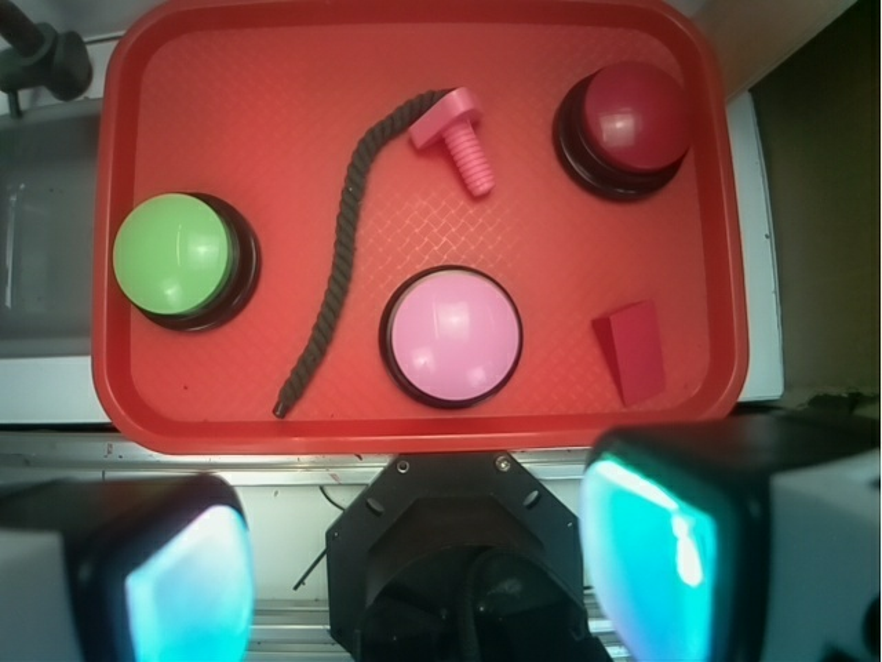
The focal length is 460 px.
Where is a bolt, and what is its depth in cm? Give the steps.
Location: (448, 120)
Edges: (433, 108), (492, 174)
Size in the image = √((492 - 433)² + (174 - 108)²) = 89 px
Actual size ≈ 5.3 cm
Distance = focal length · actual size / size in the image = 460 · 5.3 / 89 = 27.4 cm
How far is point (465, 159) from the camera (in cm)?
27.2
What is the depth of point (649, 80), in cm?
26.1
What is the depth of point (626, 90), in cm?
26.0
